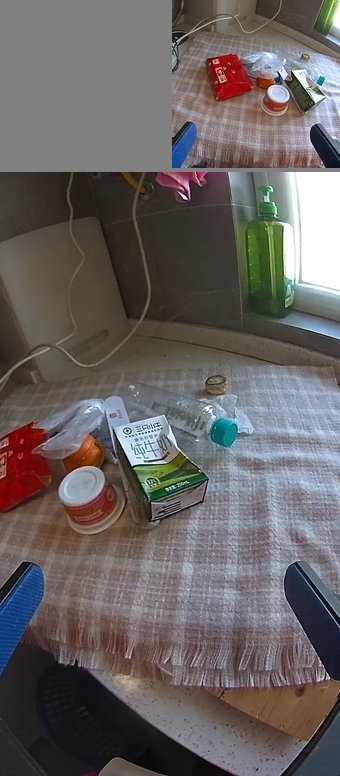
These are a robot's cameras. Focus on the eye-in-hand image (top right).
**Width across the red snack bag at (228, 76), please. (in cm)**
Maybe 9.4 cm.

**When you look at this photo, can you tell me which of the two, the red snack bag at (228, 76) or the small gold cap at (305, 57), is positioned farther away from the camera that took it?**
My answer is the small gold cap.

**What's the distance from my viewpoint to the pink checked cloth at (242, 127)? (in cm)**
About 29.4 cm from the camera.

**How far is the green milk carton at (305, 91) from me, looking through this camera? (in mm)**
Approximately 314 mm.

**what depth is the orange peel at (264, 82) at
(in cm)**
Roughly 35.5 cm.

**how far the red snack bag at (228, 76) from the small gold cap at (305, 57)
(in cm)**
32.5 cm

